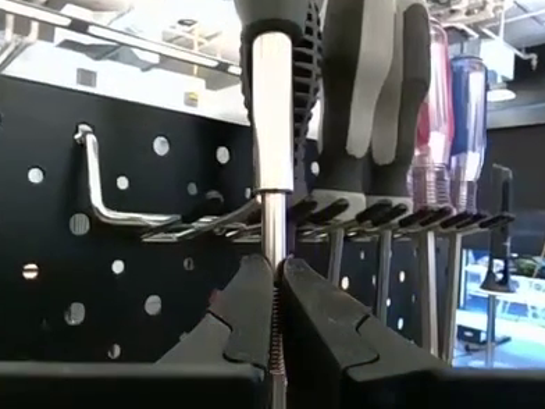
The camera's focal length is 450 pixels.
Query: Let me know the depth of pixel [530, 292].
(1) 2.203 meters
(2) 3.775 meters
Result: (2) 3.775 meters
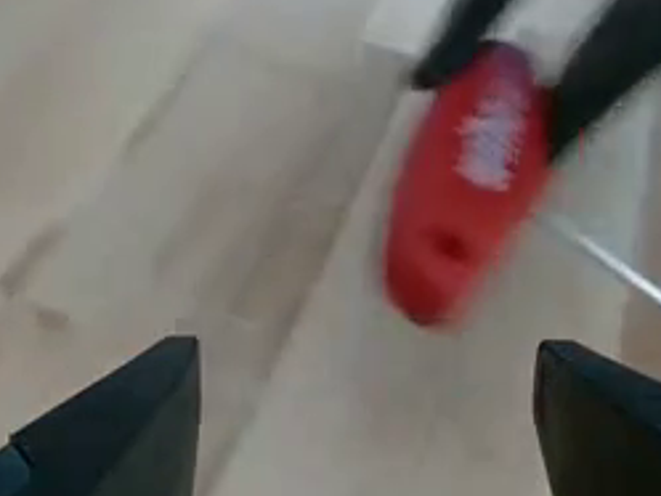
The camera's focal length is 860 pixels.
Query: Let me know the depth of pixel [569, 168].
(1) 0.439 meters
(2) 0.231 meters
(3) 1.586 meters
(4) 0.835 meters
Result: (2) 0.231 meters
